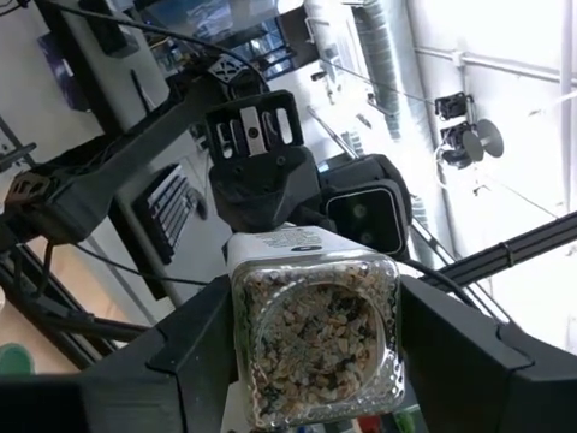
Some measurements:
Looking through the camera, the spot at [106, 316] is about 67.4 centimeters away.
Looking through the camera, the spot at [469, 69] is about 340.3 centimeters away.
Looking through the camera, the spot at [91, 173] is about 47.4 centimeters away.
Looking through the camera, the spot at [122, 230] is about 79.1 centimeters away.
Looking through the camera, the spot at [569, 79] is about 243.0 centimeters away.
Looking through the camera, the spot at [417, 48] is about 403.4 centimeters away.
